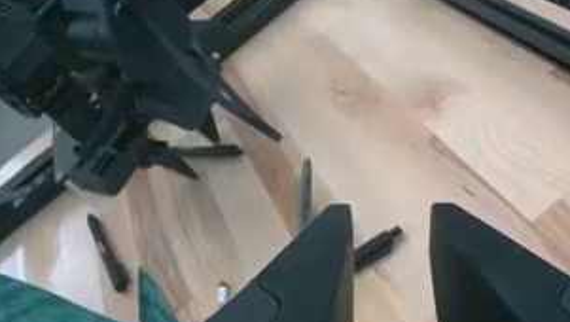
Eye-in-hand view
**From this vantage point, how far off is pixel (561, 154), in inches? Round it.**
15

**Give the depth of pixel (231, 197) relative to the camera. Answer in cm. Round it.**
55

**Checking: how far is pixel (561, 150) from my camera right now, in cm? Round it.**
38

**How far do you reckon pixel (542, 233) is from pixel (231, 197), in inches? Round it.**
11

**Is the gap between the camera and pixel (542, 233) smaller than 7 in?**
No

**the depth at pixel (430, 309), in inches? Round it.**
14

